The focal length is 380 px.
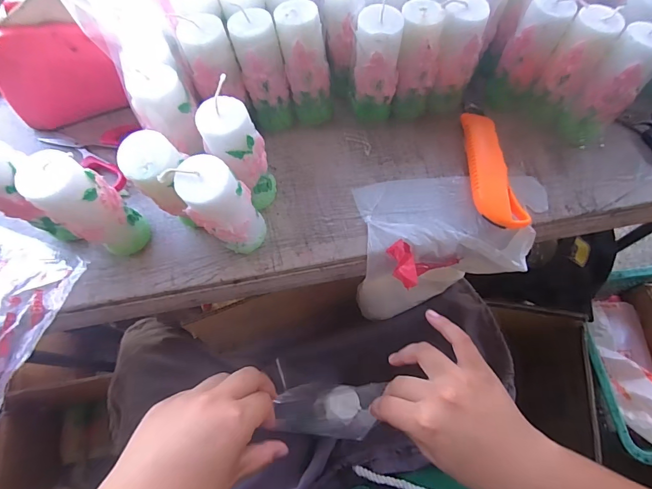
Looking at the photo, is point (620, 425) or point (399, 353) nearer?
point (399, 353)

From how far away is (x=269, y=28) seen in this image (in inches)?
12.61

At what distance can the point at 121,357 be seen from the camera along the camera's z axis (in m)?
0.503

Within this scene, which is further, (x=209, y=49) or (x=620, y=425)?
(x=620, y=425)

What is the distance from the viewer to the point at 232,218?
284mm

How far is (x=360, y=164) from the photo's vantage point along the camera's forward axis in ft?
1.250

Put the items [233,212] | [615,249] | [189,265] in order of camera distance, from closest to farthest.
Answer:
1. [233,212]
2. [189,265]
3. [615,249]

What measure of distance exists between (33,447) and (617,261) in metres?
1.517

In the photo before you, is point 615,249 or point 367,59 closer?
point 367,59

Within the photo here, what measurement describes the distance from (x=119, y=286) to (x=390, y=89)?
304mm

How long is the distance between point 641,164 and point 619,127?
0.047 metres

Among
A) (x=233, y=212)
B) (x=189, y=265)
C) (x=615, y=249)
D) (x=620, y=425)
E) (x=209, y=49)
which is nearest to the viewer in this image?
(x=233, y=212)

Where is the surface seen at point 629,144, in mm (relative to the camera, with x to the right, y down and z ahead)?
(316, -104, 377)

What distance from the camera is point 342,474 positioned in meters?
0.459

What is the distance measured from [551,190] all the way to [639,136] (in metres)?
0.124

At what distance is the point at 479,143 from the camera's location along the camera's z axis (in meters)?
0.363

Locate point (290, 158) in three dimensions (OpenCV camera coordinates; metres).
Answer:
(-0.034, -0.086, 0.384)

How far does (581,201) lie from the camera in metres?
0.356

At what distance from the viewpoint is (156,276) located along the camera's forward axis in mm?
348

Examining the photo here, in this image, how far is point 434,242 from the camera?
0.346 m

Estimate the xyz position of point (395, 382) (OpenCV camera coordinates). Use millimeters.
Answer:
(57, 113, 303)

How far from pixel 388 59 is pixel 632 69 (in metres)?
0.198

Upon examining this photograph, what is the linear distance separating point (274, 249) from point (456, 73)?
239 millimetres
